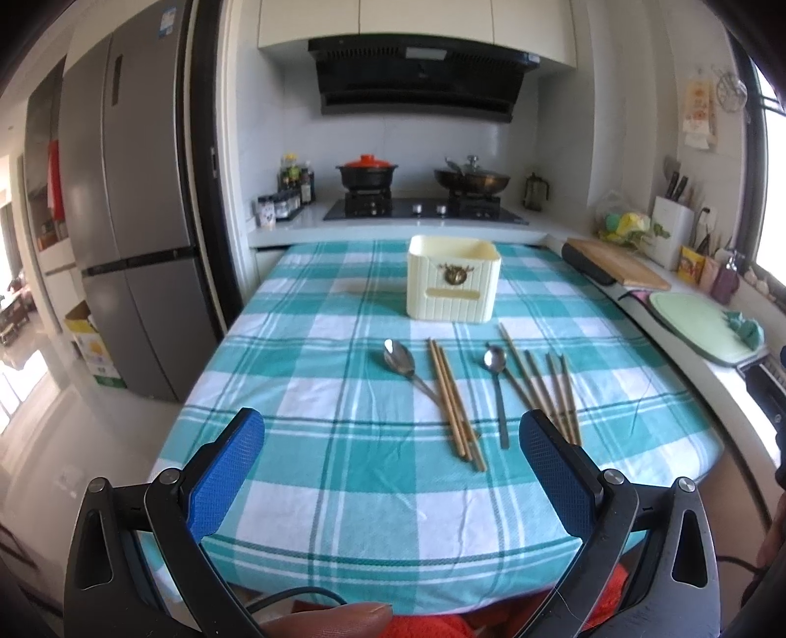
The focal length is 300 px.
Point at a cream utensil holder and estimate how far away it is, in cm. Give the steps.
Location: (451, 273)
Endpoints: (407, 276), (497, 282)
Span in pixels = √((497 − 407)² + (282 − 276)²) = 90 px
Actual span ≈ 16.0 cm
Distance from the camera = focal length × actual span / span in pixels = 300 × 16.0 / 90 = 53.3 cm
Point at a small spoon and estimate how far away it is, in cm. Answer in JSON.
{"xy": [495, 355], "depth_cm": 44.6}
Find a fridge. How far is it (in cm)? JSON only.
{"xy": [146, 295], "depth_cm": 94.0}
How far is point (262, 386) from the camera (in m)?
0.41
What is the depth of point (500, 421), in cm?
35.8
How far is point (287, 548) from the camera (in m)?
0.22
